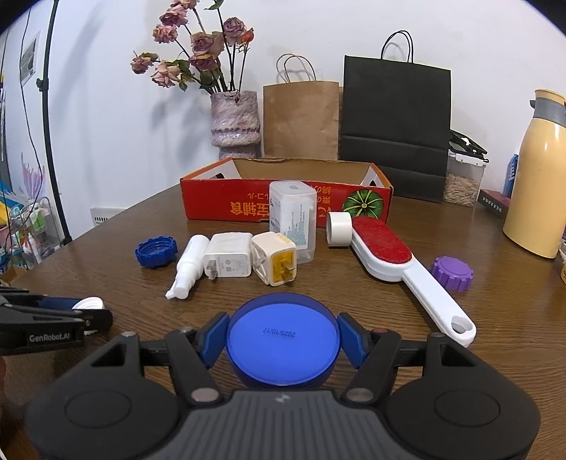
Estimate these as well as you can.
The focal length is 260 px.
The picture puts the blue lid located at x=283, y=338 at a depth of 12.8 centimeters.
Of the two, the surface at x=159, y=215 and the surface at x=152, y=109, the one nearest the camera is the surface at x=159, y=215.
The additional distance from the camera to the surface at x=310, y=34, beyond the surface at x=366, y=321, is 30.2 centimeters.
The z-distance from the camera to the surface at x=103, y=90 is 74.2 centimeters.
In this photo, of the surface at x=275, y=221 and the surface at x=188, y=199, the one closer to the camera is the surface at x=275, y=221.
The distance from the surface at x=103, y=90 to the blue lid located at x=283, y=338 is 122.3 centimeters.
